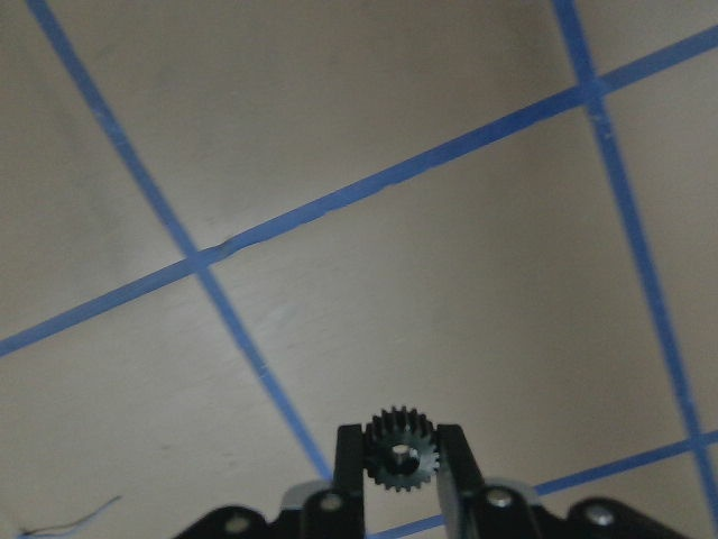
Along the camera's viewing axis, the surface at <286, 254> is 30.7 cm out.
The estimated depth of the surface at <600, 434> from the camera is 34.2 cm.
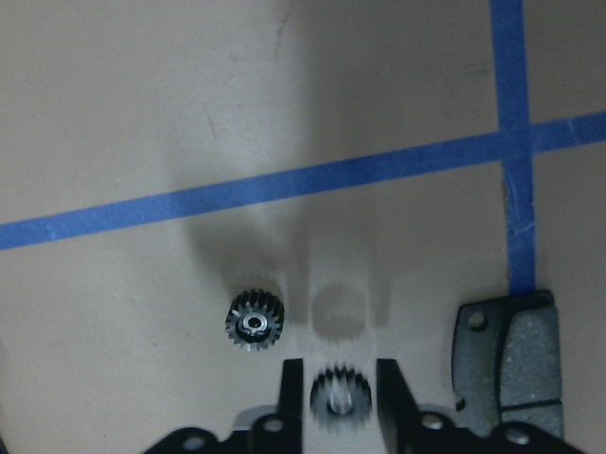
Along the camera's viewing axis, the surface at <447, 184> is 15.5 cm out.
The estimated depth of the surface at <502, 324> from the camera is 16.6 cm.
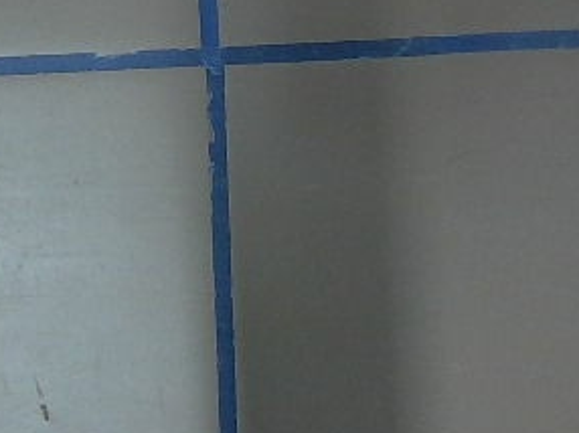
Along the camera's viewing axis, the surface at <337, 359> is 54.1 cm out.
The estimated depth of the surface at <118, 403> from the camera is 52.8 cm.
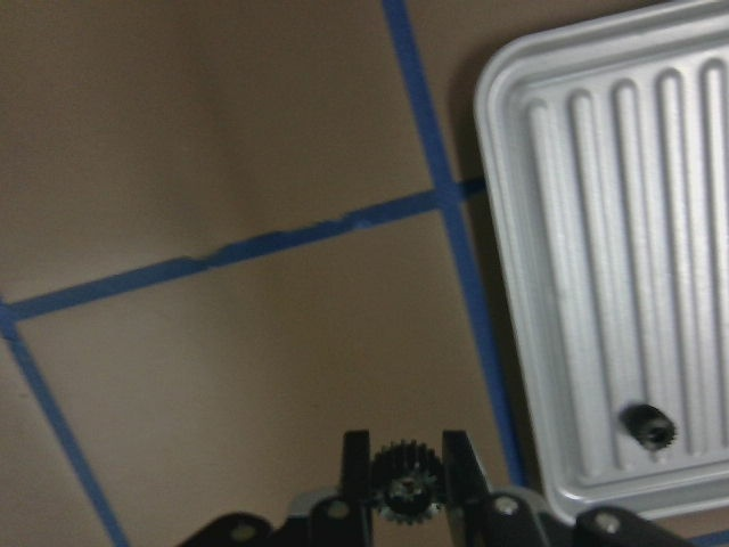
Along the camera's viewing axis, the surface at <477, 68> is 24.0 cm out.
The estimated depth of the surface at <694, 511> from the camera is 29.3 cm.
